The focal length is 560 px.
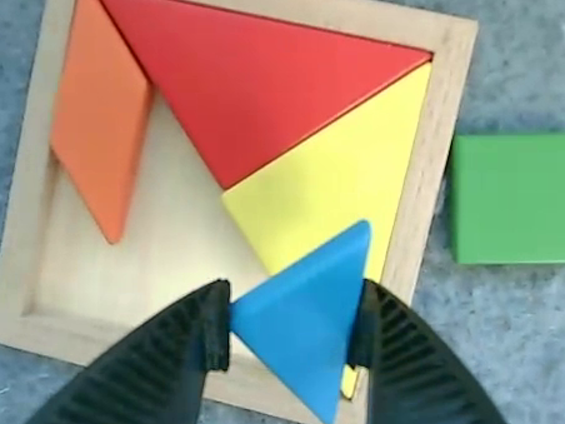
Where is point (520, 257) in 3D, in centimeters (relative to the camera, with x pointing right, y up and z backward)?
(6.5, -1.2, -15.6)

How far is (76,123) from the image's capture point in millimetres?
162

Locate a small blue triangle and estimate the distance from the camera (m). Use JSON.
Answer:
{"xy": [308, 298], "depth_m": 0.113}

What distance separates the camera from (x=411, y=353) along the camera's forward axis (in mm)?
100

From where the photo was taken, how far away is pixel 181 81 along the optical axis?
0.158 m

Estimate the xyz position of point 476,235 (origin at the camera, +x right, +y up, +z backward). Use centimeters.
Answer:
(5.3, -0.6, -15.6)

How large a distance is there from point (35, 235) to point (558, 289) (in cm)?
15.4

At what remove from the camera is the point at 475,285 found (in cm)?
16.7

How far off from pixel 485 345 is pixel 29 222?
14.0 cm

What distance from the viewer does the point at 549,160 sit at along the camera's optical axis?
0.502 ft

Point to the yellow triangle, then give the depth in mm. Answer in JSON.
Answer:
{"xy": [339, 186], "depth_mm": 158}

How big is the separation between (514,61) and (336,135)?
5.5 cm

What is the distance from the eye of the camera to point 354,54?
154 mm

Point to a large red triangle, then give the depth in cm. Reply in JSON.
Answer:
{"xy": [258, 80], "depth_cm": 15.6}

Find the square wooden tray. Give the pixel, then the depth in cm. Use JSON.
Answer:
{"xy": [18, 269], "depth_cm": 17.0}

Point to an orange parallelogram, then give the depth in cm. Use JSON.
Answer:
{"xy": [101, 123], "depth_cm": 16.1}

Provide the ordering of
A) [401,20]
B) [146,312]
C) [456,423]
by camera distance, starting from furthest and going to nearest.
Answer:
[146,312] → [401,20] → [456,423]

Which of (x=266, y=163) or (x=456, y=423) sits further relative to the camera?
(x=266, y=163)

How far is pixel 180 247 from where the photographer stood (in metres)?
0.171

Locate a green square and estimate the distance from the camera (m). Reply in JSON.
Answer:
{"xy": [520, 199], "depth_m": 0.154}

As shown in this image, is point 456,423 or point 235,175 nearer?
point 456,423

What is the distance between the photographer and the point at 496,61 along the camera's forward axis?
16.1 centimetres
